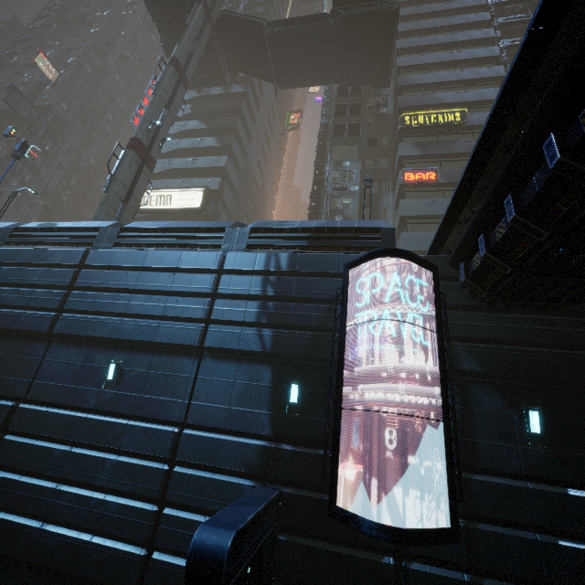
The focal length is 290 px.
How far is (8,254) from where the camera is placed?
12.7 metres

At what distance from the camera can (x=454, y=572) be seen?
627 centimetres

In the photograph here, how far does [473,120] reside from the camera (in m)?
24.0

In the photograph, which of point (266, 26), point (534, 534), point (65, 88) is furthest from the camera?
point (65, 88)

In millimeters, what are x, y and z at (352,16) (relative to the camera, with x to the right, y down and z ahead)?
(5066, -23319, 24750)

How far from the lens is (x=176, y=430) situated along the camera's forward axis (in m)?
8.48

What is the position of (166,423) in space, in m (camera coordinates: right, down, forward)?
(-3.85, 4.02, 8.96)

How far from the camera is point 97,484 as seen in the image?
8.17 metres

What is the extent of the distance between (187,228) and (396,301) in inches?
342

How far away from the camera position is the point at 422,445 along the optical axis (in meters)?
7.43

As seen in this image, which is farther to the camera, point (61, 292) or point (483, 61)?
point (483, 61)

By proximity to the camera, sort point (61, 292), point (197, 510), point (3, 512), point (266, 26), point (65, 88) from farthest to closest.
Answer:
point (65, 88) → point (266, 26) → point (61, 292) → point (3, 512) → point (197, 510)

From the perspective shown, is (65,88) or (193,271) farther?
(65,88)

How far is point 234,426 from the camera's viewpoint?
839 cm

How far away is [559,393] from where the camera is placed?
7.39m

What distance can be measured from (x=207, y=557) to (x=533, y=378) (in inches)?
325

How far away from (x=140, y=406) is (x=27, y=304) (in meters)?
6.68

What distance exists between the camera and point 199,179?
29.6 m

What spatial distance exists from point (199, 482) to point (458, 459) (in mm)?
6545

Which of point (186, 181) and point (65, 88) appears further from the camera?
point (65, 88)

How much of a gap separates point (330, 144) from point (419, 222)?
12400mm

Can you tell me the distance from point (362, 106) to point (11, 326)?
3202 centimetres

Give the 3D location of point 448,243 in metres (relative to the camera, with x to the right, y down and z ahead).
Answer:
(4.78, -1.50, 8.98)
